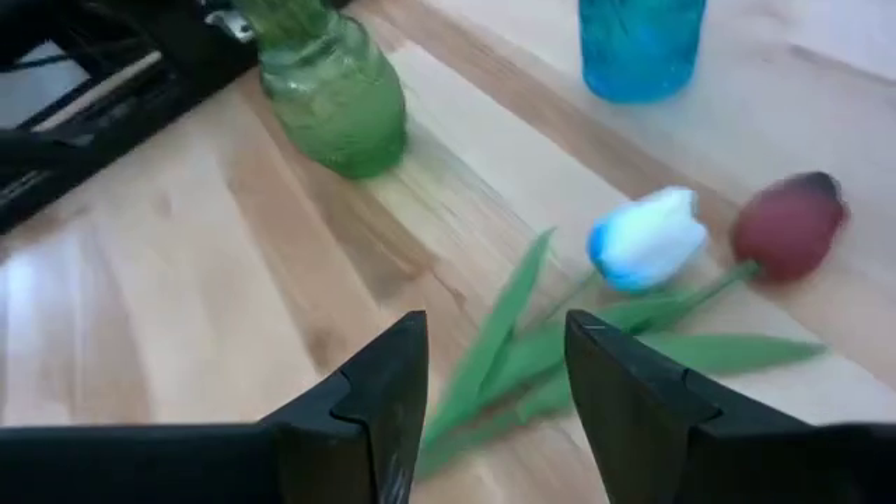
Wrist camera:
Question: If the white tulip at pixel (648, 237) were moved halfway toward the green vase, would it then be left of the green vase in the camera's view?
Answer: no

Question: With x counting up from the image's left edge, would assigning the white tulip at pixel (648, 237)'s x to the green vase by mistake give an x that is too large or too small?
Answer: too large

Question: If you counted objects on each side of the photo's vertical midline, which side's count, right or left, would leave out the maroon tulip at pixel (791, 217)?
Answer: left

